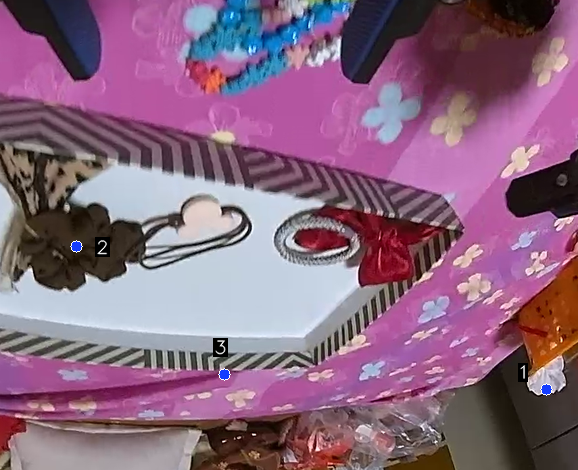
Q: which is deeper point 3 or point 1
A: point 1
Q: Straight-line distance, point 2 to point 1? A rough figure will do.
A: 78 centimeters
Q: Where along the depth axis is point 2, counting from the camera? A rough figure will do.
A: 21 centimeters
